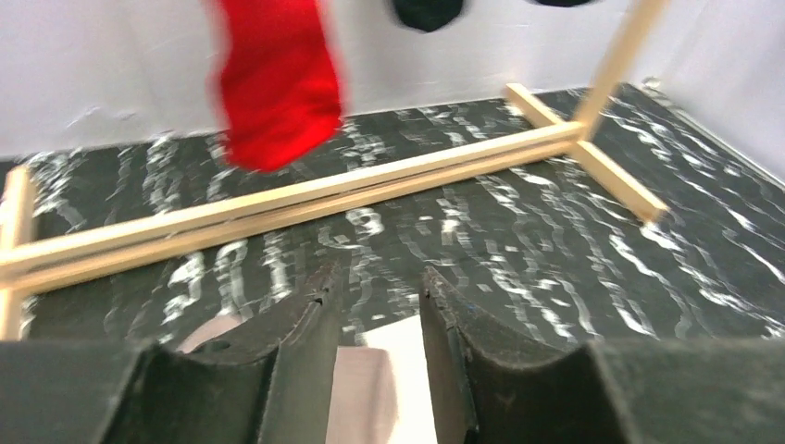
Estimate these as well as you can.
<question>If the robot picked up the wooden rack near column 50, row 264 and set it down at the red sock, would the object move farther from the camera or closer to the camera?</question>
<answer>closer</answer>
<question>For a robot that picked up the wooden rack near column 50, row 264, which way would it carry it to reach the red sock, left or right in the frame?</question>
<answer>right</answer>
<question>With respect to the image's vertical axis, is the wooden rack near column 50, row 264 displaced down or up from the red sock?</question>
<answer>down</answer>
